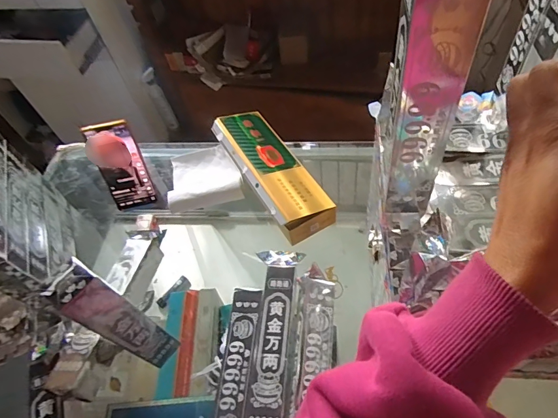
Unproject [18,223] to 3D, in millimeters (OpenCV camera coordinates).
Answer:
(-346, 19, 549)

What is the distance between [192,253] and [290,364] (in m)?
0.481

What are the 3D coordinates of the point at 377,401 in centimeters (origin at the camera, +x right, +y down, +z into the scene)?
(5.0, 9.7, 19.0)

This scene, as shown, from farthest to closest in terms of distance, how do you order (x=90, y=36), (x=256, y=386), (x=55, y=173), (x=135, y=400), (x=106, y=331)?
(x=90, y=36) > (x=55, y=173) > (x=135, y=400) > (x=256, y=386) > (x=106, y=331)

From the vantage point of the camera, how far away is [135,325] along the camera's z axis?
1.519 ft

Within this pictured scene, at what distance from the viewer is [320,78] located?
5.193ft

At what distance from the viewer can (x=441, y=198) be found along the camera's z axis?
37.5cm

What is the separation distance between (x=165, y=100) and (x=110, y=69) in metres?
0.286

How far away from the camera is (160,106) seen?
1.725 metres

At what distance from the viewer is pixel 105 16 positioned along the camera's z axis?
140.8 cm

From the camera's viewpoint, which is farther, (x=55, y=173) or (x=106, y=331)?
(x=55, y=173)

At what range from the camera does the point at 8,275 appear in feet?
1.663

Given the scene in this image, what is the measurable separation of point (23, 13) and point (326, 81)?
1.122 metres

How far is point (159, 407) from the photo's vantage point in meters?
0.614

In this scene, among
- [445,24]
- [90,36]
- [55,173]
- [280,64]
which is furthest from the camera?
[280,64]

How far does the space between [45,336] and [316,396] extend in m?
0.467

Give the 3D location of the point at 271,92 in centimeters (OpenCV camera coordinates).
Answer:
(-2.8, -46.8, 155.0)

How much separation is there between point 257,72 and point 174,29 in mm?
366

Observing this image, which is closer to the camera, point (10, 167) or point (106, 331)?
point (106, 331)

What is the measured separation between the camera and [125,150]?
25.73 inches

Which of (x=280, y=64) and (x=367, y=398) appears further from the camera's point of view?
(x=280, y=64)

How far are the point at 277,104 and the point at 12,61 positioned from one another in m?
0.897

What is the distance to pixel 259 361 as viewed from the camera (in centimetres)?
48.9
